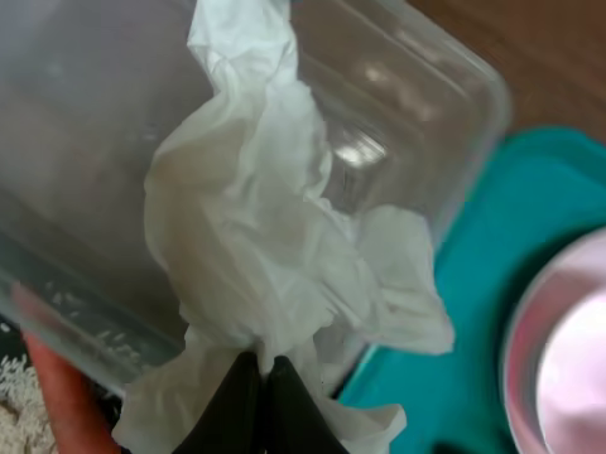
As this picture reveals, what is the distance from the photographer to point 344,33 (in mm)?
254

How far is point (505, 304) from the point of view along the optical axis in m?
0.269

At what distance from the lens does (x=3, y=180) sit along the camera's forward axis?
23.5 centimetres

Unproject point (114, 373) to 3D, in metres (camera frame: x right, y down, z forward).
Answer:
(-0.111, 0.087, 0.231)

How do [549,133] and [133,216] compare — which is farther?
[549,133]

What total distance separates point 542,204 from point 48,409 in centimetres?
32.0

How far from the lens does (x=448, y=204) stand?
0.253 metres

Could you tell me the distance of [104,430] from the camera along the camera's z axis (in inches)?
8.72

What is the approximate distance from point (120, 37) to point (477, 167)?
23.8 centimetres

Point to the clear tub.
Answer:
[11, 189]

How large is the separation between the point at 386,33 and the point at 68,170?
21.3 cm

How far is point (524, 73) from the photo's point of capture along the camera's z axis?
28.2cm

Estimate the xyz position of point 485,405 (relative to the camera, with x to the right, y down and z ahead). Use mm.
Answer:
(112, 111, 263)

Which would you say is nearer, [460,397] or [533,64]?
[460,397]

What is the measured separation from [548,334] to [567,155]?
112 millimetres

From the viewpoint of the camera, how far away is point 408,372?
259 mm

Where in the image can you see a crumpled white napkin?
(263, 240)

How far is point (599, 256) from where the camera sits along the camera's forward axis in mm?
265

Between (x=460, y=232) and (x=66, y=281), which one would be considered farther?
(x=460, y=232)
